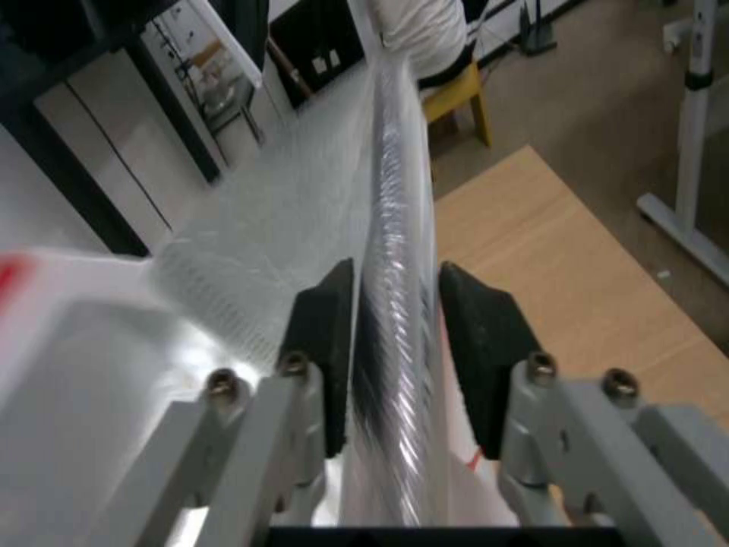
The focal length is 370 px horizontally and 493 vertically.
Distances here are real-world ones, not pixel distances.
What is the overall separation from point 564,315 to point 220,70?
1.816 meters

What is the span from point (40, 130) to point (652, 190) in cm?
184.4

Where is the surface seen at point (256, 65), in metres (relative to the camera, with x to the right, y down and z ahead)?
(-0.299, -0.424, 0.991)

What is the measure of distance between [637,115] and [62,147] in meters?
2.102

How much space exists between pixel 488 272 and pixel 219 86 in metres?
1.460

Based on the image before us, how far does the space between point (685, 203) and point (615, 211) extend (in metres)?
0.276

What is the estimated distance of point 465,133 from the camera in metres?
2.236

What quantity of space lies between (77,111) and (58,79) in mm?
286

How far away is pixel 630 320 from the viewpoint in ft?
1.225

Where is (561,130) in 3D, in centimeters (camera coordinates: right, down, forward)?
(98.7, -54.9, 185.7)

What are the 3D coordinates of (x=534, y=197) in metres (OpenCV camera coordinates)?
(0.247, -0.085, 0.540)

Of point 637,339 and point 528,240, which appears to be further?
point 528,240

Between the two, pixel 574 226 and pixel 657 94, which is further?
pixel 657 94

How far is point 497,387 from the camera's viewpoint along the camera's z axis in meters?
0.087

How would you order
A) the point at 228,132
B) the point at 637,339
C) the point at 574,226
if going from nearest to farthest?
the point at 637,339 < the point at 574,226 < the point at 228,132

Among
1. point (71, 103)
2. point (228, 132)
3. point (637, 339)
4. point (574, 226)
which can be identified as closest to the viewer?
point (637, 339)

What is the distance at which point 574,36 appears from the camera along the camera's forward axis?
2340 millimetres

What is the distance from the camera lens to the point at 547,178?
55.3 cm

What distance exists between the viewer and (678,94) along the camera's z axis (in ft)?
5.362

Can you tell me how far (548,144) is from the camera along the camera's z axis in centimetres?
183.7

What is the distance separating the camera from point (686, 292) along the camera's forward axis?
3.722ft

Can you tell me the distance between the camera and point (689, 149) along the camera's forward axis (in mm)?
1039

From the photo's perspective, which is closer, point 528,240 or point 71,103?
point 528,240
